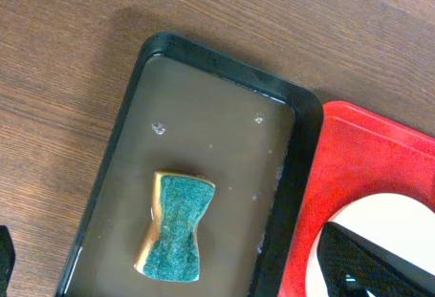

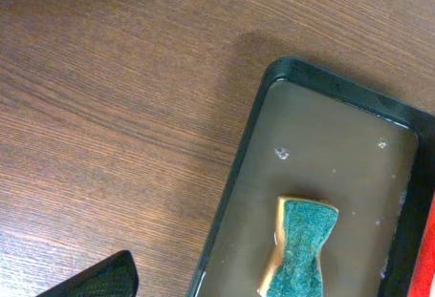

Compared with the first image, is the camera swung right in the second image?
No
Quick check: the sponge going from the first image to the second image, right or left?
Right
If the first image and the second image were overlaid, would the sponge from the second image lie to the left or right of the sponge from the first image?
Right
